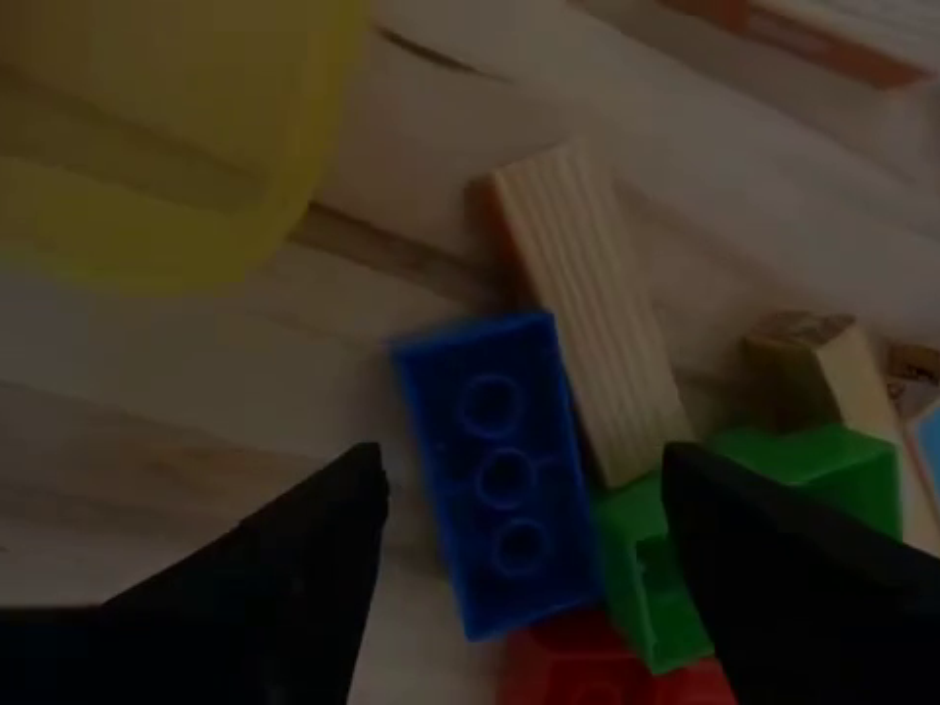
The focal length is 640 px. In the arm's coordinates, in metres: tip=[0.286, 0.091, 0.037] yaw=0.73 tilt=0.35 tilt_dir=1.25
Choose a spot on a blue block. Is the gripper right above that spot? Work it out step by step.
Blue block: at (478, 371)
Where the gripper would land: (483, 431)
Offset right in the image ≈ -0.001 m
Offset up in the image ≈ 0.013 m
Image right, in the arm's axes = (cos(yaw), sin(yaw)) = (cos(0.73), sin(0.73)) = (0.745, 0.667)
Image up, in the arm's axes = (-sin(yaw), cos(yaw)) = (-0.667, 0.745)
Move = offset right × image right + offset up × image up = -0.001 × (0.745, 0.667) + 0.013 × (-0.667, 0.745) = (-0.009, 0.009) m
Target = tip + move = (0.286, 0.091) + (-0.009, 0.009) = (0.277, 0.100) m
Distance to move = √((-0.009)² + 0.009²) = 0.013 m
Lined up (within 0.02 m)? 0.013 < 0.02, so yes
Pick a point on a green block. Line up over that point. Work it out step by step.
Green block: at (827, 461)
Where the gripper would land: (483, 431)
Offset right in the image ≈ 0.073 m
Offset up in the image ≈ -0.009 m
Image right, in the arm's axes = (cos(yaw), sin(yaw)) = (cos(0.73), sin(0.73)) = (0.745, 0.667)
Image up, in the arm's axes = (-sin(yaw), cos(yaw)) = (-0.667, 0.745)
Move = offset right × image right + offset up × image up = 0.073 × (0.745, 0.667) + (-0.009) × (-0.667, 0.745) = (0.060, 0.042) m
Target = tip + move = (0.286, 0.091) + (0.060, 0.042) = (0.346, 0.133) m
Distance to move = √(0.060² + 0.042²) = 0.073 m
Lined up before moving (within 0.02 m)? 0.073 ≥ 0.02, so no
